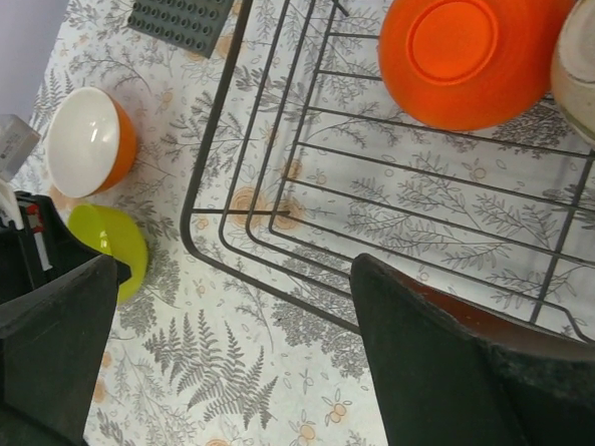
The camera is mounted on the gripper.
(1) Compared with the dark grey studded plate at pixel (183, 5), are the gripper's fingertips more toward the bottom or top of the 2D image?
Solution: bottom
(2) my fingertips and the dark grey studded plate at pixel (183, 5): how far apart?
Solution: about 15.0in
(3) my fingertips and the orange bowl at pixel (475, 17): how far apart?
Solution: about 7.8in
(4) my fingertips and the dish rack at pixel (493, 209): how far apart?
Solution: about 9.2in
